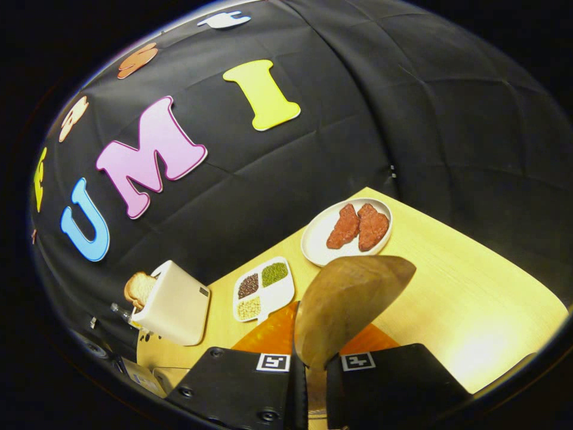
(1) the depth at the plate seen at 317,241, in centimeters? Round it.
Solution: The plate seen at 317,241 lies at roughly 43 centimeters from the camera.
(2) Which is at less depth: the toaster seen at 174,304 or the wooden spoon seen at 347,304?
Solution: Of the toaster seen at 174,304 and the wooden spoon seen at 347,304, nearest the camera position is the wooden spoon.
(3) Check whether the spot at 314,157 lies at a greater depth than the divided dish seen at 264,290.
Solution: yes
